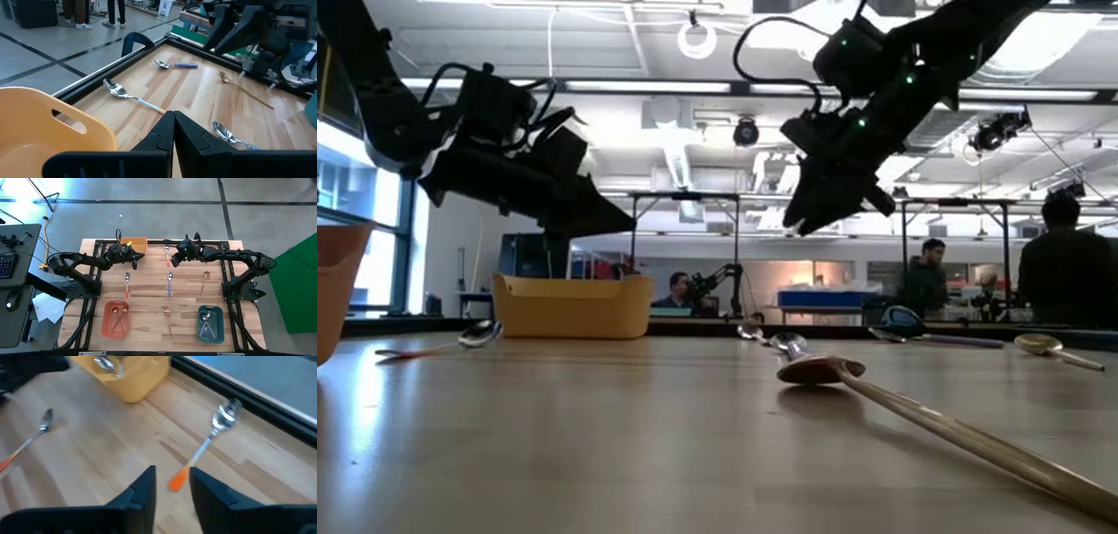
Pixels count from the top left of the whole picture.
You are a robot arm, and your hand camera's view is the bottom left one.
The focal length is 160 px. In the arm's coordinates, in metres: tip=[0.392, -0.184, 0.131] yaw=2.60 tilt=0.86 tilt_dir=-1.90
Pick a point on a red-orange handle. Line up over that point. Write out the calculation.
Red-orange handle: pixel (179, 478)
Spot straight below the gripper: (191, 501)
Error right in the image ≈ -0.013 m
Error up in the image ≈ 0.032 m
Image right, in the arm's axes = (cos(yaw), sin(yaw)) = (cos(2.60), sin(2.60)) = (-0.857, 0.516)
Image up, in the arm's axes = (-sin(yaw), cos(yaw)) = (-0.516, -0.857)
Move = error right × image right + error up × image up = -0.013 × (-0.857, 0.516) + 0.032 × (-0.516, -0.857) = (-0.005, -0.034) m
Target = tip + move = (0.392, -0.184) + (-0.005, -0.034) = (0.387, -0.218) m
Distance to move = √((-0.005)² + (-0.034)²) = 0.034 m
Lined up before the move (within 0.02 m)? 0.034 ≥ 0.02, so no
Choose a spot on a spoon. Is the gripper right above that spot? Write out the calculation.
Spoon: pixel (107, 363)
Spot straight below the gripper: (191, 501)
Error right in the image ≈ -0.160 m
Error up in the image ≈ 0.293 m
Image right, in the arm's axes = (cos(yaw), sin(yaw)) = (cos(2.60), sin(2.60)) = (-0.857, 0.516)
Image up, in the arm's axes = (-sin(yaw), cos(yaw)) = (-0.516, -0.857)
Move = error right × image right + error up × image up = -0.160 × (-0.857, 0.516) + 0.293 × (-0.516, -0.857) = (-0.014, -0.334) m
Target = tip + move = (0.392, -0.184) + (-0.014, -0.334) = (0.378, -0.518) m
Distance to move = √((-0.014)² + (-0.334)²) = 0.334 m
Lined up (within 0.02 m)? 0.334 ≥ 0.02, so no
